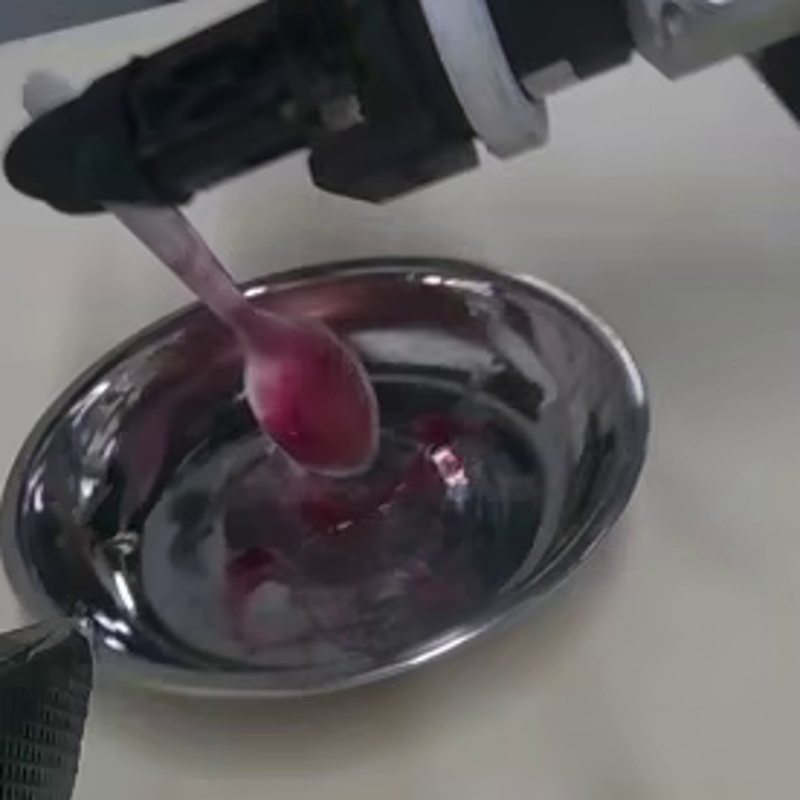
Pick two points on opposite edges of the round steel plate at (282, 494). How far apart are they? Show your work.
Actual size ≈ 13.1 cm
Edge pixels: (19, 600), (630, 356)
Apparent size = √((630 - 19)² + (600 - 356)²) = 658 px
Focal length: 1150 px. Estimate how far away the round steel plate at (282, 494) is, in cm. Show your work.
Distance from the camera = focal length × actual size / apparent size = 1150 × 13.1 / 658 = 22.9 cm
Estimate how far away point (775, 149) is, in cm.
34.0
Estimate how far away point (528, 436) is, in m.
0.251
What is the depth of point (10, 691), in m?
0.083
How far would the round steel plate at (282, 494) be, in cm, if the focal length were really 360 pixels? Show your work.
Distance from the camera = focal length × actual size / apparent size = 360 × 13.1 / 658 = 7.2 cm
